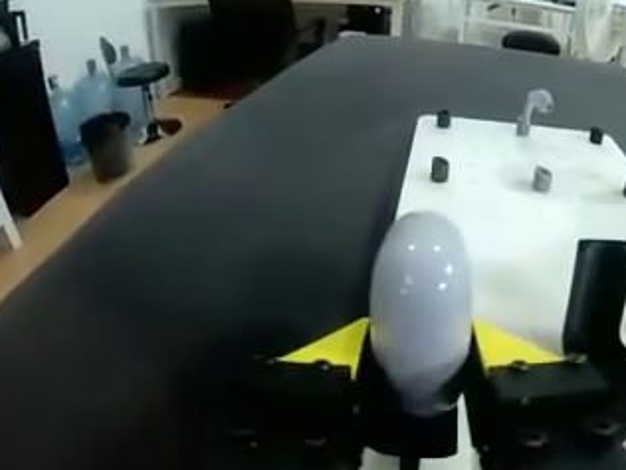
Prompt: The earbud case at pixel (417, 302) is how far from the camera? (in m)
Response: Maybe 0.080 m.

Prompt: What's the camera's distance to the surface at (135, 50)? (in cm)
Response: 235.7 cm from the camera.

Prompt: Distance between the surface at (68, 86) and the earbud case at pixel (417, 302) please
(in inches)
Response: Close to 98.1 in.

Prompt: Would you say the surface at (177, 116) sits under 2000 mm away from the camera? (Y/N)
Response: N

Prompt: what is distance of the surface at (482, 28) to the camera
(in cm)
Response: Somewhere near 200.3 cm.

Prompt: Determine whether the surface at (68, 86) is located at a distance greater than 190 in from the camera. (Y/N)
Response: N

